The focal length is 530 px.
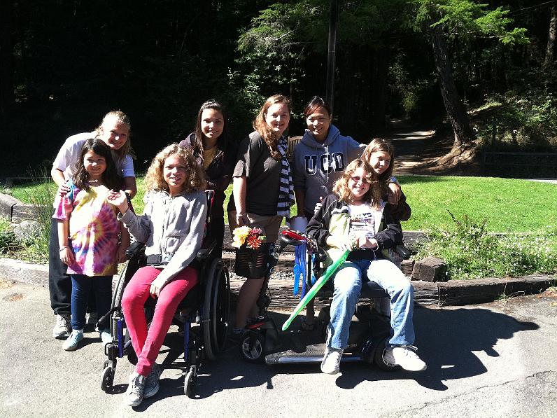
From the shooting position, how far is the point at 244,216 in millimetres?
3842

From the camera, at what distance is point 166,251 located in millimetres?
3609

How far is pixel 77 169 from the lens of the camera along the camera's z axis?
3.88 meters

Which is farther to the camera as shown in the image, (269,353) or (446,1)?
(446,1)

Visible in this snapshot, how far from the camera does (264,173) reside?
12.7ft

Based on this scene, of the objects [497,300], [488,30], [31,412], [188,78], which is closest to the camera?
[31,412]

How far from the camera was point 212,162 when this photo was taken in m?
4.01

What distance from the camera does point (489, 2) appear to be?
2131 cm

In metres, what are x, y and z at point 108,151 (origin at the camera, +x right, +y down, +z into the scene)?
(-1.24, -0.42, 3.90)

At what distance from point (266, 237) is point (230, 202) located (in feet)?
1.38

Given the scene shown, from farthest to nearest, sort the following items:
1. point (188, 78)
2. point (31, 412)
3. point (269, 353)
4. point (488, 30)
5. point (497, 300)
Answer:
point (188, 78) → point (488, 30) → point (497, 300) → point (269, 353) → point (31, 412)

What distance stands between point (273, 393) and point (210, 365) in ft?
1.93

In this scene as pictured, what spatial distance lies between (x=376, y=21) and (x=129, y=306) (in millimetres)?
13289

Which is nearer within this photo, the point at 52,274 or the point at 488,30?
the point at 52,274

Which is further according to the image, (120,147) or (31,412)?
(120,147)

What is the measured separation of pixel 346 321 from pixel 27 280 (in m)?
3.45

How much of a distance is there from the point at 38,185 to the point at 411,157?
579 inches

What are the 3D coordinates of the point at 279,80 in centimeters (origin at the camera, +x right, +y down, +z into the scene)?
(4, -449, 1864)

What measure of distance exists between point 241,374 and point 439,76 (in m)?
16.6

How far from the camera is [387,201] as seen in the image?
4.00m

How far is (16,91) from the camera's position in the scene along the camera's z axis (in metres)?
21.7

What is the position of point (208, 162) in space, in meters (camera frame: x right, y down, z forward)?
(-0.53, -0.35, 4.02)

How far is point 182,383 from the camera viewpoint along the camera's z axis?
3.43 metres
